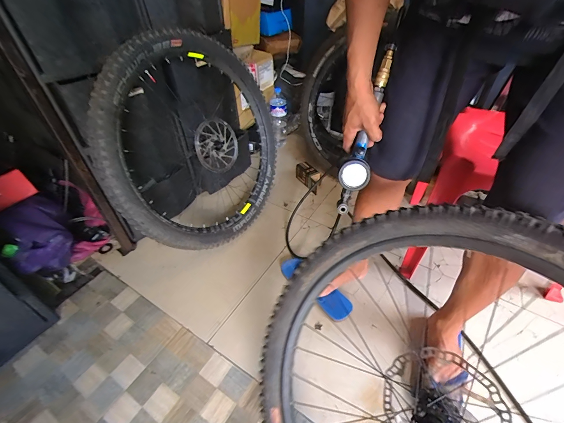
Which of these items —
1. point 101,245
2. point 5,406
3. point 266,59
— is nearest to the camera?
point 5,406

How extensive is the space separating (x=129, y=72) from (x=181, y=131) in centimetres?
33.7

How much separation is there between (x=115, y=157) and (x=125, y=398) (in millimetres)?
609

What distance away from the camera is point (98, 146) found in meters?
0.691

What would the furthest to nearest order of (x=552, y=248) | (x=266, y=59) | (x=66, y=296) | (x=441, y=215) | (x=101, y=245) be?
(x=266, y=59), (x=101, y=245), (x=66, y=296), (x=441, y=215), (x=552, y=248)

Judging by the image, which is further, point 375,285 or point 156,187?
point 156,187

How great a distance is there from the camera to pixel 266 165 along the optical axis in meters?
1.188

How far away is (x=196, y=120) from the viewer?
1117 millimetres

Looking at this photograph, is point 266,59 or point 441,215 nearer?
point 441,215

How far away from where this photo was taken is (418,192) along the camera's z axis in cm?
117.3

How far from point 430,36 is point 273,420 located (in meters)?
0.782

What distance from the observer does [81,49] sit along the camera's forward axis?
71.8 cm

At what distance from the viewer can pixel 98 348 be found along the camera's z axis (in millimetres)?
809

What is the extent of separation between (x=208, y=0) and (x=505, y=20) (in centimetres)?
94.2

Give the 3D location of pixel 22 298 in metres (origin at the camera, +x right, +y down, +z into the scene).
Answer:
(-0.692, 0.232, 0.758)

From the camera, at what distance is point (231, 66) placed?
997 mm

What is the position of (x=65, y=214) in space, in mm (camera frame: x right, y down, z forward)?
(-696, 8, 916)

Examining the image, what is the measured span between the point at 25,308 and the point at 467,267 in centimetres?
115.2

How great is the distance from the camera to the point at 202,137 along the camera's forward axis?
891mm

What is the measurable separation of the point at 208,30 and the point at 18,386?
1.216m

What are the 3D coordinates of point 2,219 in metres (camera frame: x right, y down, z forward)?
(-0.793, 0.022, 0.808)

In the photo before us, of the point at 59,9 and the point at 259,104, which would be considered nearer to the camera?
the point at 59,9

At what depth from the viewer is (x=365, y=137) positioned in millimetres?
565
